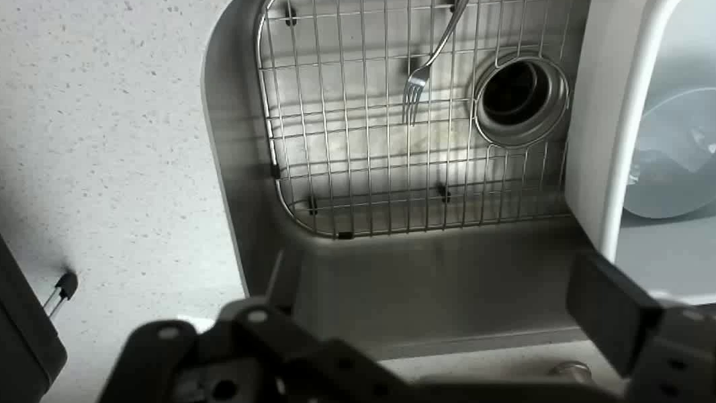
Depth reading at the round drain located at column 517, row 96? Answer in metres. 0.651
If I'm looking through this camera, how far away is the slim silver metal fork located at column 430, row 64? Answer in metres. 0.595
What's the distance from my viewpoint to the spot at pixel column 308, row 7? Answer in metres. 0.559
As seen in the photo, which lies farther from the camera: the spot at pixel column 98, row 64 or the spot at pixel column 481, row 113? spot at pixel column 481, row 113
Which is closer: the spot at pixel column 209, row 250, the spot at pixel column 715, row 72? spot at pixel column 209, row 250
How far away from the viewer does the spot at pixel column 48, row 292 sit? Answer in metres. 0.454
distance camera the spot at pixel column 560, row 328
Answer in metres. 0.564
